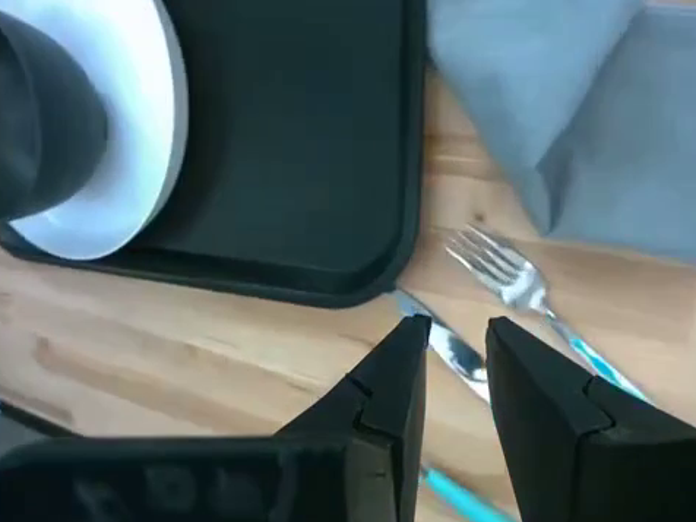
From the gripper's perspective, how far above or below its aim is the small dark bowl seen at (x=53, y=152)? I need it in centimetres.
up 1.5
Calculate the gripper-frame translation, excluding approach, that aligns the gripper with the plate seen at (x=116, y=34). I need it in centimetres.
left 23.6, up 9.3
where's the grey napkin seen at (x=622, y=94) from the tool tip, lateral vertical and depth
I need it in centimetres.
right 9.3, up 5.2, forward 16.3
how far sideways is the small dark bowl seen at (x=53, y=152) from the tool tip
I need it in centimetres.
left 25.2
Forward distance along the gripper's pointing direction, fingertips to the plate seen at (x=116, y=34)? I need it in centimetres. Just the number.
29.1
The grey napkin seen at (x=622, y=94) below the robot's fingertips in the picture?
no
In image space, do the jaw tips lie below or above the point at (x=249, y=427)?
above
